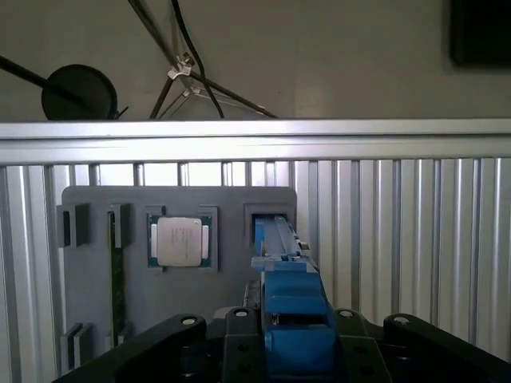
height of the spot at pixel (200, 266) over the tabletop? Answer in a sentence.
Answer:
Measured up from the tabletop, the spot at pixel (200, 266) is at 1.7 centimeters.
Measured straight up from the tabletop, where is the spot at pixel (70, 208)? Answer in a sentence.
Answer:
Relative to the tabletop, the height of the spot at pixel (70, 208) is 2.9 centimeters.
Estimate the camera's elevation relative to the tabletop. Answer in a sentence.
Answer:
The camera is 29.0 centimeters above the tabletop.
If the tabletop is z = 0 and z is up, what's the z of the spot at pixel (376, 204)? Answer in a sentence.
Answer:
The spot at pixel (376, 204) is 0.0 centimeters above the tabletop.
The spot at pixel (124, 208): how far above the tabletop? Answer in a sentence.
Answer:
Measured up from the tabletop, the spot at pixel (124, 208) is at 2.1 centimeters.
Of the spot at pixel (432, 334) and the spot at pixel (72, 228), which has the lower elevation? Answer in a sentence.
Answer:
The one that's lower is the spot at pixel (72, 228).
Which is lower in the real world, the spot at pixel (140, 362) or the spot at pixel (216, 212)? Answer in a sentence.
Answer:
Of the spot at pixel (140, 362) and the spot at pixel (216, 212), the spot at pixel (216, 212) is lower.
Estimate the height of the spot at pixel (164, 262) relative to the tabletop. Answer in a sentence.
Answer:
Relative to the tabletop, the height of the spot at pixel (164, 262) is 1.9 centimeters.
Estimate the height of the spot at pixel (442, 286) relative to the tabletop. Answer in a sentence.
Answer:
The spot at pixel (442, 286) is 0.0 centimeters above the tabletop.
